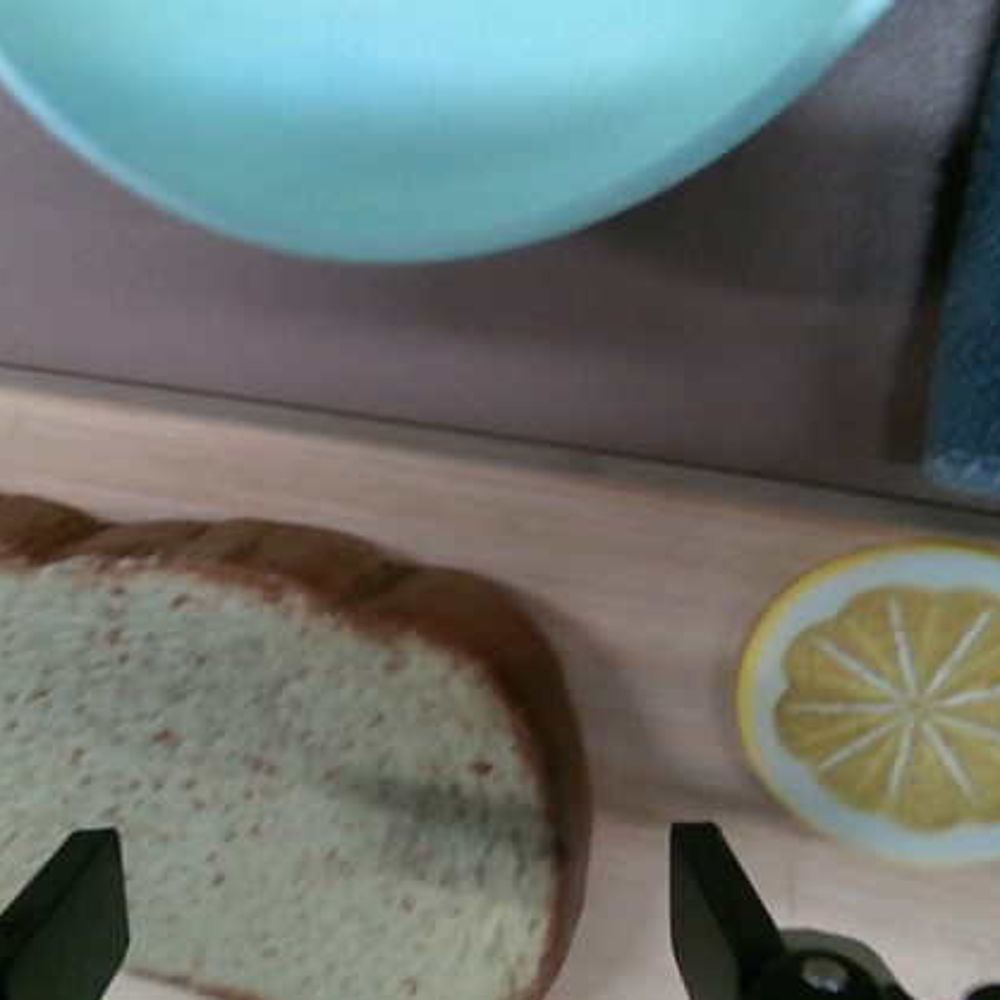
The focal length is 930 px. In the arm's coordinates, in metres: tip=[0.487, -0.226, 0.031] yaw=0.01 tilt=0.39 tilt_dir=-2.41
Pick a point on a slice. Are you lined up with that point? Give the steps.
Slice: at (319, 730)
Going straight down, the gripper lands at: (410, 814)
Offset right in the picture ≈ -0.017 m
Offset up in the picture ≈ 0.015 m
Picture right, in the arm's axes = (cos(yaw), sin(yaw)) = (cos(0.01), sin(0.01)) = (1.000, 0.010)
Picture up, in the arm's axes = (-sin(yaw), cos(yaw)) = (-0.010, 1.000)
Move = offset right × picture right + offset up × picture up = -0.017 × (1.000, 0.010) + 0.015 × (-0.010, 1.000) = (-0.017, 0.015) m
Goal = tip + move = (0.487, -0.226) + (-0.017, 0.015) = (0.470, -0.211) m
Length of the move = √((-0.017)² + 0.015²) = 0.023 m
Lined up (within 0.02 m)? 0.023 ≥ 0.02, so no
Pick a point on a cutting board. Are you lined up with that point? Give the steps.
Cutting board: at (649, 568)
Going straight down, the gripper lands at: (410, 814)
Offset right in the picture ≈ 0.038 m
Offset up in the picture ≈ 0.047 m
Picture right, in the arm's axes = (cos(yaw), sin(yaw)) = (cos(0.01), sin(0.01)) = (1.000, 0.010)
Picture up, in the arm's axes = (-sin(yaw), cos(yaw)) = (-0.010, 1.000)
Move = offset right × picture right + offset up × picture up = 0.038 × (1.000, 0.010) + 0.047 × (-0.010, 1.000) = (0.038, 0.047) m
Goal = tip + move = (0.487, -0.226) + (0.038, 0.047) = (0.525, -0.179) m
Length of the move = √(0.038² + 0.047²) = 0.060 m
Lined up (within 0.02 m)? 0.060 ≥ 0.02, so no
